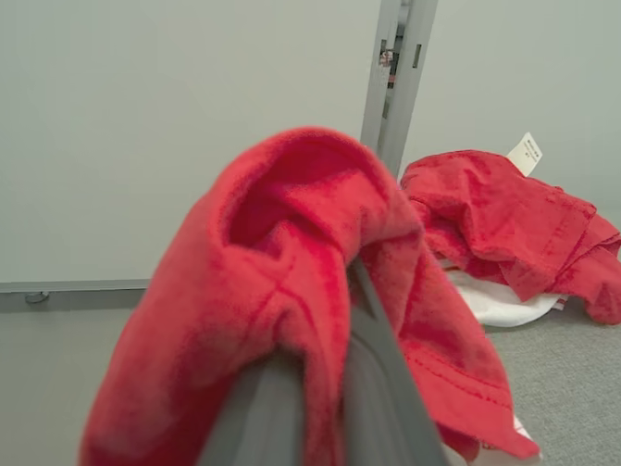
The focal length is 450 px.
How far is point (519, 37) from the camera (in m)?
0.707
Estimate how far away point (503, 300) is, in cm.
34.1
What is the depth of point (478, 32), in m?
0.694
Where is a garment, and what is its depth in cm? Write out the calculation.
Position in the image: (523, 233)
Endpoints: (497, 282), (549, 186)
Span in the image = √((549 - 497)² + (282 - 186)²) = 109 px
Real span ≈ 8.9 cm
Depth = focal length · real span / span in the image = 450 · 8.9 / 109 = 36.7 cm
